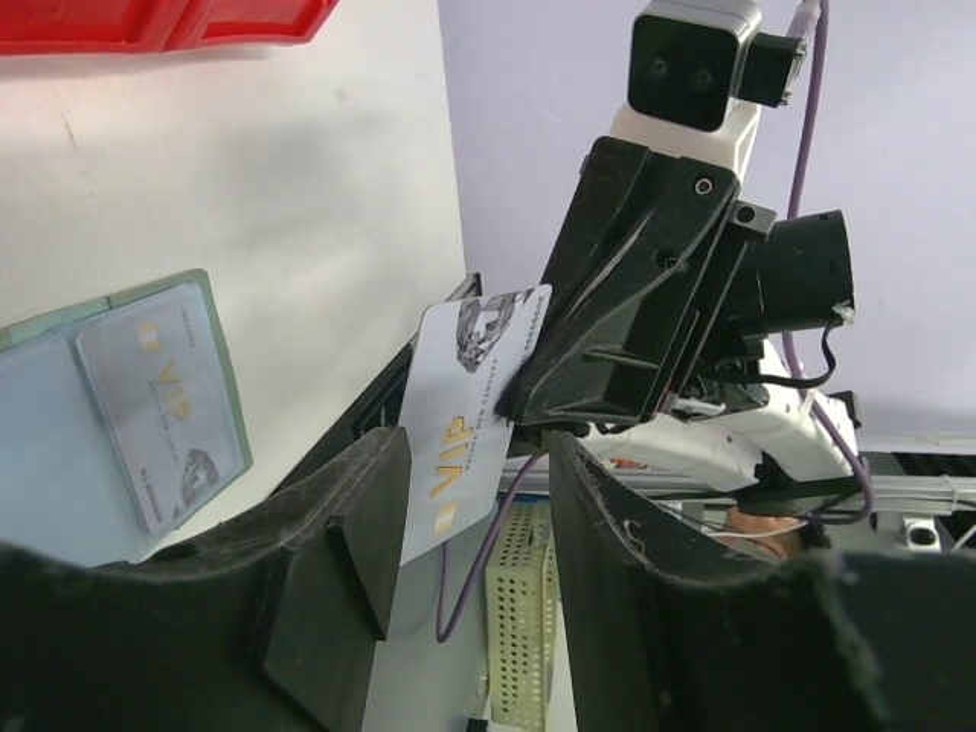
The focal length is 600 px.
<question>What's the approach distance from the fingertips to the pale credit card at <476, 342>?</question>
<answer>Approx. 2 cm.</answer>
